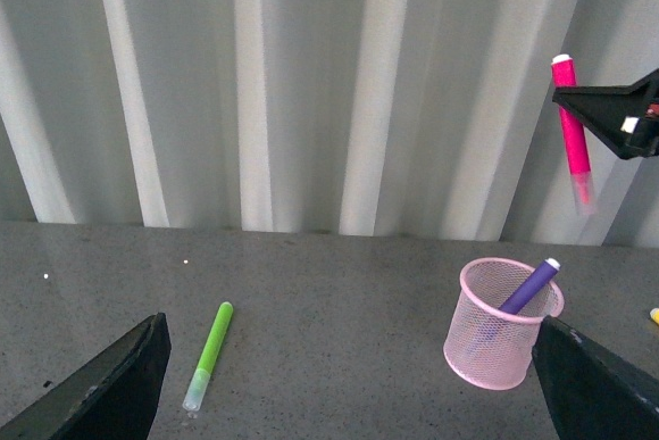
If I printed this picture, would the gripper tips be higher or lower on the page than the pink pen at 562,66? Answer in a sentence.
The gripper tips are lower in the picture.
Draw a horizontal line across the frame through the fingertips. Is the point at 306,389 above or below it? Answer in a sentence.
The point at 306,389 appears below the fingertips in the frame.
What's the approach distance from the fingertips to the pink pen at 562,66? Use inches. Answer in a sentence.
The forward offset of the pink pen at 562,66 from the gripper's fingertips along the gripper's axis is 11.1 inches.
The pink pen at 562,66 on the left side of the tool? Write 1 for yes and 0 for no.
0
